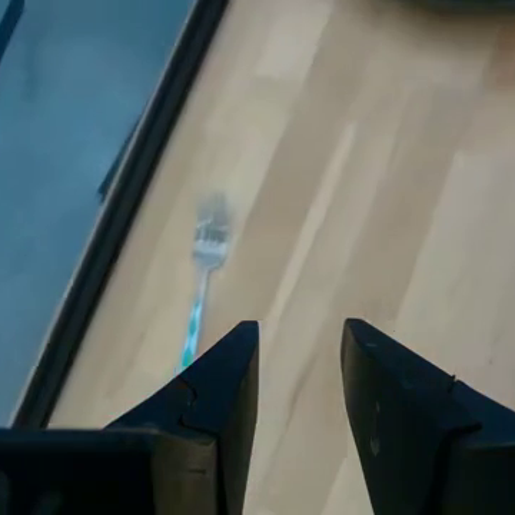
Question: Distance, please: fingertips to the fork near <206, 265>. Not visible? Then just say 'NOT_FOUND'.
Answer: Approximately 289 millimetres

